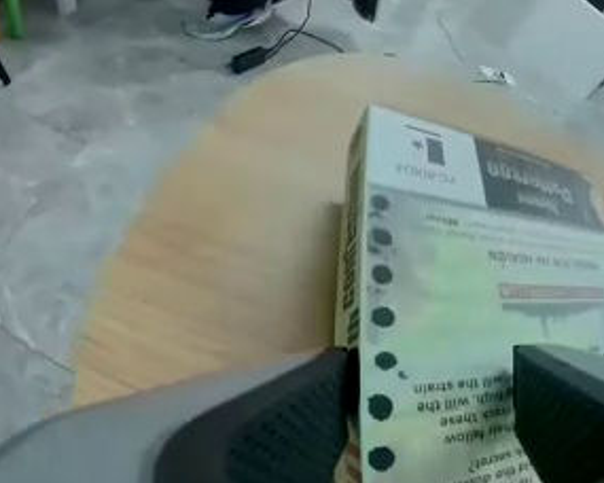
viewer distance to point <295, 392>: 7.5 cm
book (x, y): <477, 297>
